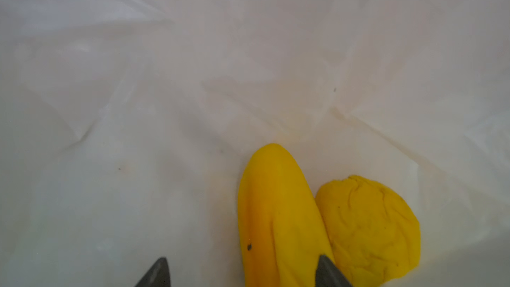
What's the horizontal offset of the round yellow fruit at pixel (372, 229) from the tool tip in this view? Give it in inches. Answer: 3 inches to the right.
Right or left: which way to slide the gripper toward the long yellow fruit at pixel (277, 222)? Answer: Right.
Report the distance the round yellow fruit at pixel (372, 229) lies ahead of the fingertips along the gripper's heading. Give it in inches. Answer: Approx. 2 inches.
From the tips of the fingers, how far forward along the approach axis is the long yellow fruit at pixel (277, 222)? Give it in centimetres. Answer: Approx. 4 centimetres.
